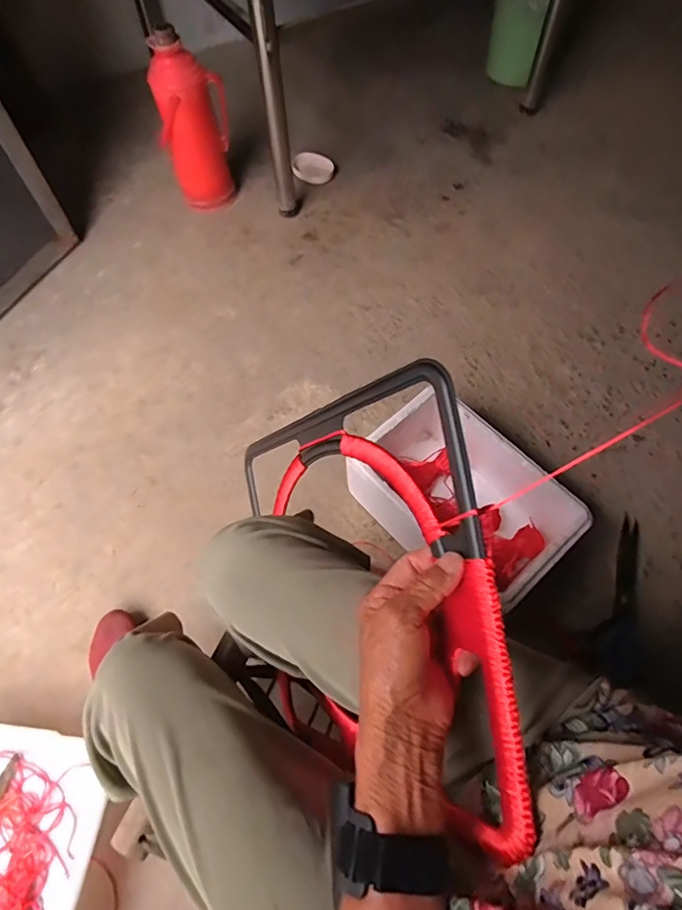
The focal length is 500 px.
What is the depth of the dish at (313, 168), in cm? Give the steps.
Edge pixels: (292, 168), (336, 168)
Real size ≈ 12.4 cm
Apparent size = 336 − 292 = 44 px
Depth = focal length × real size ÷ apparent size = 500 × 12.4 ÷ 44 = 140.9 cm
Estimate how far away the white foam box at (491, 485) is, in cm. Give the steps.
Edge pixels: (375, 429), (547, 572)
Real size ≈ 38.0 cm
Apparent size = √((547 − 375)² + (572 − 429)²) = 224 px
Depth = focal length × real size ÷ apparent size = 500 × 38.0 ÷ 224 = 84.8 cm
